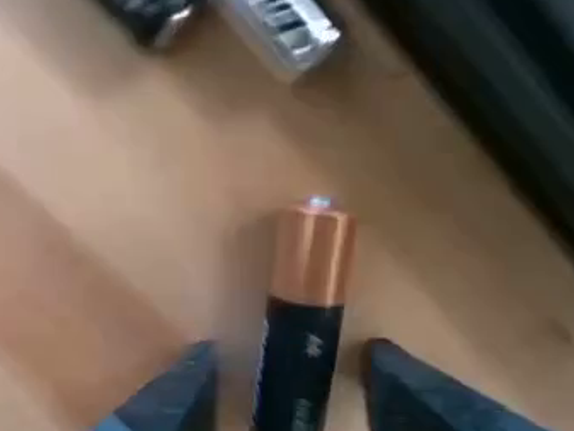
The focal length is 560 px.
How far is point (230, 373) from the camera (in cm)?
10.7
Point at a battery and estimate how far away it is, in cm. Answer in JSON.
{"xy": [315, 227], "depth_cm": 8.7}
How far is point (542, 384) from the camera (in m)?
0.107
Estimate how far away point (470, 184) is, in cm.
9.9
